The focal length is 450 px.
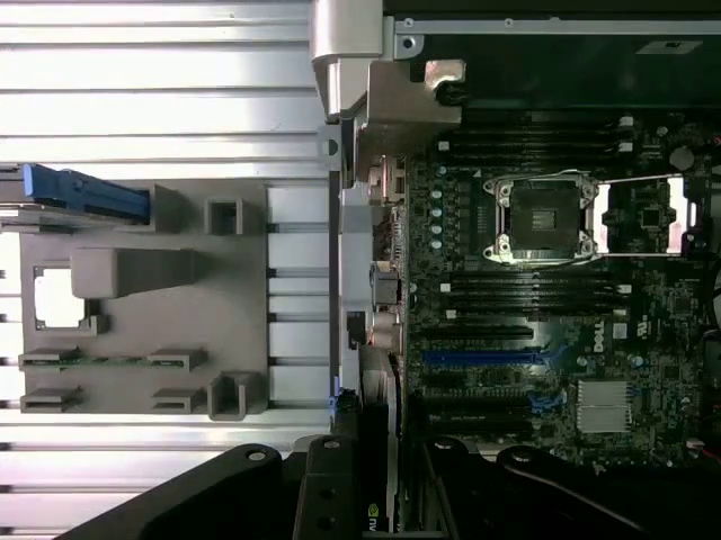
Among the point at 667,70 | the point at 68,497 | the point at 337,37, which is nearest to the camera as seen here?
the point at 337,37

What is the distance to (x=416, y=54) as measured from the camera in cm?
22.3

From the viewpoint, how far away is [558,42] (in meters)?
0.233

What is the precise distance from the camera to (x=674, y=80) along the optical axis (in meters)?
0.304

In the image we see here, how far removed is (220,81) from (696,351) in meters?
0.475

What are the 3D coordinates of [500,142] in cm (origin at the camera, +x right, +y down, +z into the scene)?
(11.7, -11.1, 36.7)

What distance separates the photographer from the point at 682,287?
0.374m

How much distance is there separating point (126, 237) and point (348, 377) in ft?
0.881

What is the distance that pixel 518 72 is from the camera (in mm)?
287

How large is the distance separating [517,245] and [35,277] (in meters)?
0.413

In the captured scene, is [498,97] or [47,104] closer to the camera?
[498,97]

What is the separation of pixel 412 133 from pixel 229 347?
32.0cm

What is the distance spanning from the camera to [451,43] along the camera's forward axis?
0.232m

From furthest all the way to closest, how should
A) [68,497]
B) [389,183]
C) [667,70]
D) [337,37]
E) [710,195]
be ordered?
[68,497] → [710,195] → [667,70] → [337,37] → [389,183]

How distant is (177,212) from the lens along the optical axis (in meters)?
0.384

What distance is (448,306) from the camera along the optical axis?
371 mm

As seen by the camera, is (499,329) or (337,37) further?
(499,329)

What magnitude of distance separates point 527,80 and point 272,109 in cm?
21.1

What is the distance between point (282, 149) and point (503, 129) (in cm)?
18.9

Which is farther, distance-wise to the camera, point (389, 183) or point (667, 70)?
point (667, 70)

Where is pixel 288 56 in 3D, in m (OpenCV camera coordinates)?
(-0.062, -0.191, 0.385)

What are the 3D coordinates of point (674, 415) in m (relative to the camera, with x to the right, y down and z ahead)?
(0.273, 0.122, 0.380)

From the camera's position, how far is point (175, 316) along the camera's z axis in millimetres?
393
